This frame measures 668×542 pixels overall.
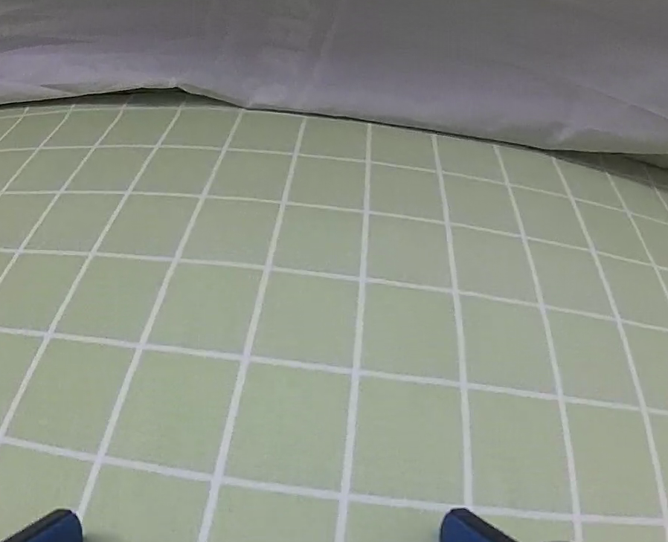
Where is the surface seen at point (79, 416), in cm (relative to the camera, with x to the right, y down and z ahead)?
(-8.2, 4.6, 16.1)

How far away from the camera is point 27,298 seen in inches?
7.86

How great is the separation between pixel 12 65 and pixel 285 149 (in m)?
0.212

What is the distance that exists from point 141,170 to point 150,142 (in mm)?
32

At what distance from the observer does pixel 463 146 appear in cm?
31.3

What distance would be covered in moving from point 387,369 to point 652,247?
0.180 m

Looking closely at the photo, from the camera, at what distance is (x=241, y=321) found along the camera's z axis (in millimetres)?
198

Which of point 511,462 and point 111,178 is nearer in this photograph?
point 511,462

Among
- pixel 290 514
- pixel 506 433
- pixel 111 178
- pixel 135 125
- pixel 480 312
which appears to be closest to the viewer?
pixel 290 514

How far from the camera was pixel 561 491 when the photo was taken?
0.514 ft

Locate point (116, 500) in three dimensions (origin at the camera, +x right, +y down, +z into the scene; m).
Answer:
(-0.063, 0.066, 0.141)

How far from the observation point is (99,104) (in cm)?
33.2

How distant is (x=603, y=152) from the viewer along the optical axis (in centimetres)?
31.2

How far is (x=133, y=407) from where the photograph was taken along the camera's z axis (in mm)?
167

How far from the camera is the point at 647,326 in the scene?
21.9 cm

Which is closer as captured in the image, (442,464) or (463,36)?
(442,464)

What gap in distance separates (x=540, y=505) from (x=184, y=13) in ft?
1.024

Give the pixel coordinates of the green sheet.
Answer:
(254,309)
